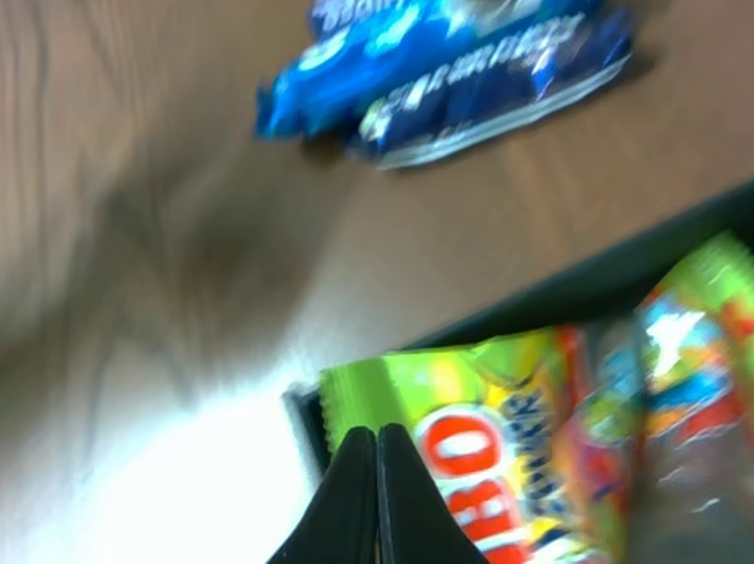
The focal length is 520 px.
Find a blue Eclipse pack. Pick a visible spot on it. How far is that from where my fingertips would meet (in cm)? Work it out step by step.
Where the fingertips would meet: pixel (367, 464), depth ≈ 9.5 cm
Blue Eclipse pack: pixel (535, 70), depth ≈ 23.8 cm
Ahead = object depth − fingertip depth = 23.8 − 9.5 = 14.3 cm
Right of the fingertips ≈ 7.7 cm
Down from the fingertips ≈ -13.0 cm
Straight-line distance = √(ahead² + right² + down²) = √(14.3² + 7.7² + (-13.0)²) = 20.8 cm
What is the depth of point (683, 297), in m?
0.182
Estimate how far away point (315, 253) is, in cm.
26.7
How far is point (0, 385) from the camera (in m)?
0.295
